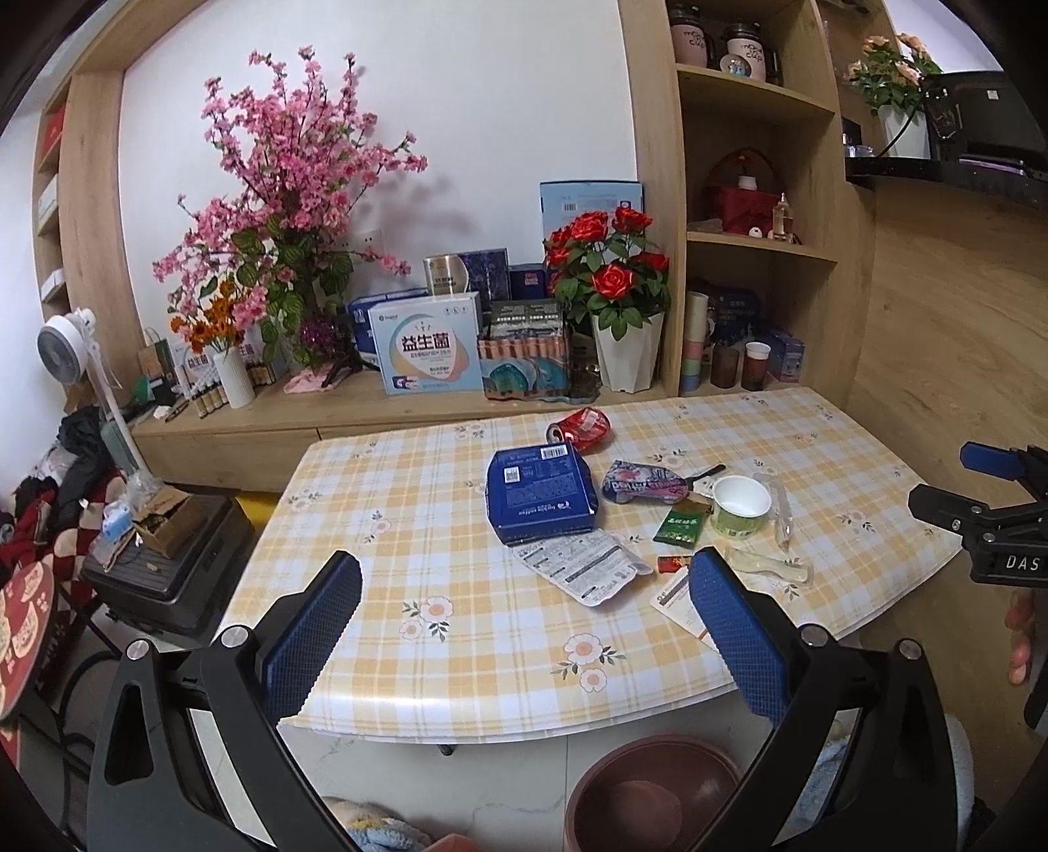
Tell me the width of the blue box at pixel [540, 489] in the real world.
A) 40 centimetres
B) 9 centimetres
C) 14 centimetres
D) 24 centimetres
C
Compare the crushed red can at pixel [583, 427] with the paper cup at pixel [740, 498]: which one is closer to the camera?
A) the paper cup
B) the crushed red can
A
